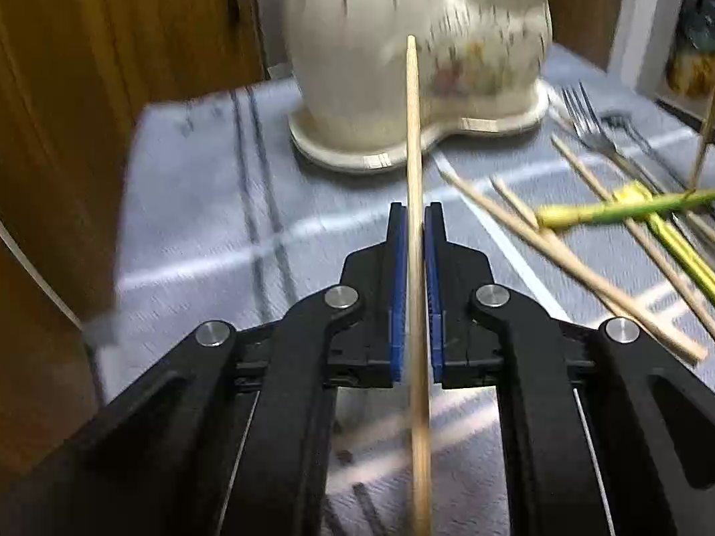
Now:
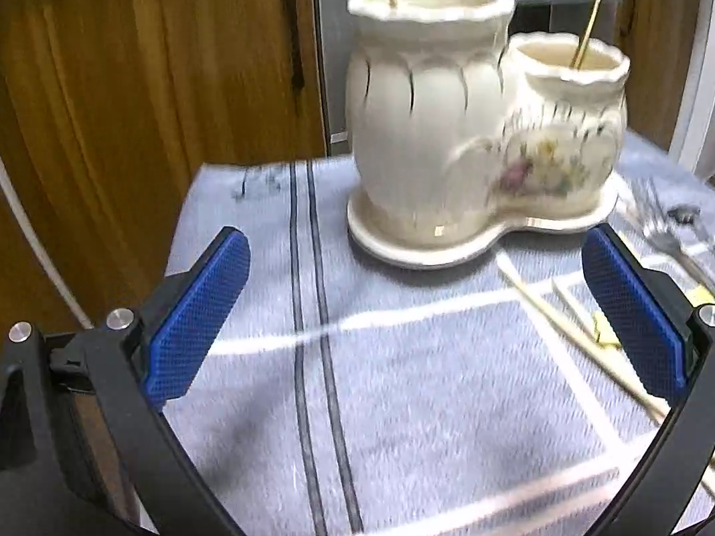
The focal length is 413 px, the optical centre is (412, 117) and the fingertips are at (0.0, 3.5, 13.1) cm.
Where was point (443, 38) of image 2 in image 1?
out of view
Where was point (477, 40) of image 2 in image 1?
out of view
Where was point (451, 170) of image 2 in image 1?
[385, 72]
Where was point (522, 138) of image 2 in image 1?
[451, 40]
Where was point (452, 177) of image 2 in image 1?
[386, 79]
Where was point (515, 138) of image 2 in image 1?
[444, 41]
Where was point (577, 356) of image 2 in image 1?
[522, 246]
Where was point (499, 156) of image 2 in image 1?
[429, 58]
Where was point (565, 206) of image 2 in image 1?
[496, 106]
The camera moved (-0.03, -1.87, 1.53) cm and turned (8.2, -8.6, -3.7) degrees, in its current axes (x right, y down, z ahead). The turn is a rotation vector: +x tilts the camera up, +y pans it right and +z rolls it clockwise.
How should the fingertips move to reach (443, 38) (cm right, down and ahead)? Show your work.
Same point in image 1: out of view, so can't triangulate
Depth ≈ 17.4 cm
Right of the camera = (x - centre x) · depth / focal length = (443 - 412) · 17.4 / 413 = 1.3 cm
Down from the camera = (y - centre y) · depth / focal length = (38 - 117) · 17.4 / 413 = -3.3 cm
From the fingertips = (right, down, depth) - fingertips = (1.3, -3.3, 17.4) - (0.0, 3.5, 13.1) = (1.3, -6.8, 4.3) cm
Between the fingers? no
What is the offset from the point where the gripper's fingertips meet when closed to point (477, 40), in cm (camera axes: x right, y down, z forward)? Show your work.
Same point in image 1: out of view, so can't triangulate
Depth ≈ 18.0 cm
Right of the camera = (x - centre x) · depth / focal length = (477 - 412) · 18.0 / 413 = 2.8 cm
Down from the camera = (y - centre y) · depth / focal length = (40 - 117) · 18.0 / 413 = -3.4 cm
From the fingertips = (right, down, depth) - fingertips = (2.8, -3.4, 18.0) - (0.0, 3.5, 13.1) = (2.8, -6.9, 4.9) cm
Between the fingers? no
